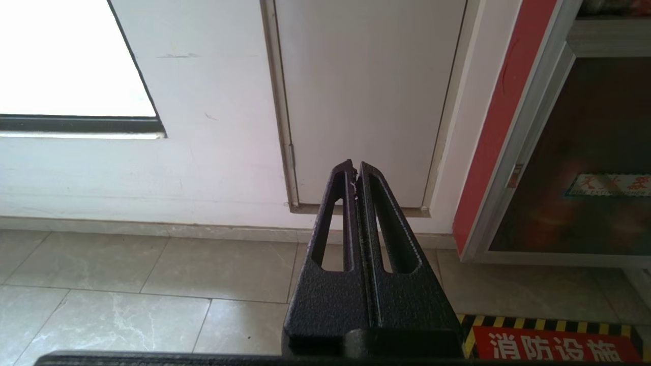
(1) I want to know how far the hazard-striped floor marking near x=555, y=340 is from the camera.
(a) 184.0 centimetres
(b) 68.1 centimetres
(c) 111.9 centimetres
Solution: (c) 111.9 centimetres
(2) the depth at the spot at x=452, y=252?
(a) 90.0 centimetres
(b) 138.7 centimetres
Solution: (b) 138.7 centimetres
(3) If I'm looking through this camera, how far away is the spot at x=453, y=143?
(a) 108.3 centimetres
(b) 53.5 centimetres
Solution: (a) 108.3 centimetres
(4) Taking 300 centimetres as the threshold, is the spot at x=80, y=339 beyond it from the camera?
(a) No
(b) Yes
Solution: (a) No
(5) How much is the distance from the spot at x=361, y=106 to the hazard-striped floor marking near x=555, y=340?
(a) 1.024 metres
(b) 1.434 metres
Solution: (a) 1.024 metres
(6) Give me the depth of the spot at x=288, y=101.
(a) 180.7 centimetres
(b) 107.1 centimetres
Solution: (b) 107.1 centimetres
